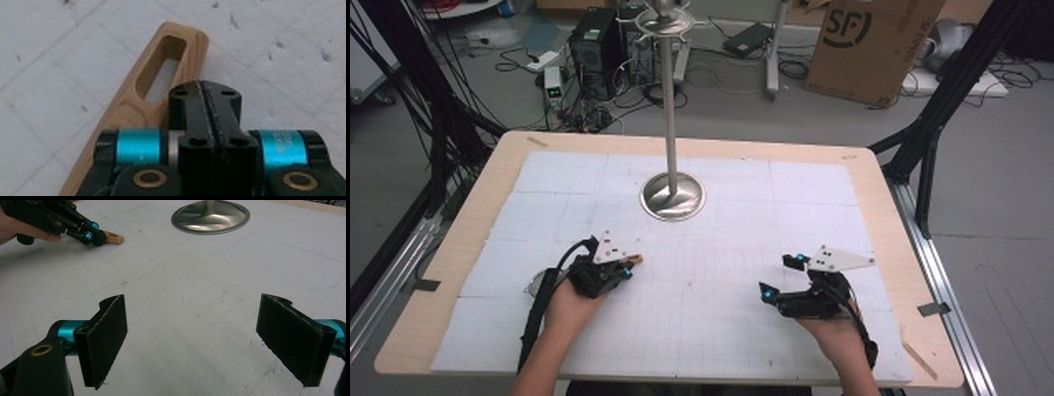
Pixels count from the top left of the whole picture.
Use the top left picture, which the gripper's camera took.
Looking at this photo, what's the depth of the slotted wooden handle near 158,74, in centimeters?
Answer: 11.9
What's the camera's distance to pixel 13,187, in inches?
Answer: 4.4
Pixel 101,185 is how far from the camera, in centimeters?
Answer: 6.9
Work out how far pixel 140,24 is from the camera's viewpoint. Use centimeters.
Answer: 13.4
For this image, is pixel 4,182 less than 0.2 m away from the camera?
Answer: Yep.
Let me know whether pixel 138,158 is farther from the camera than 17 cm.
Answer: Nope.
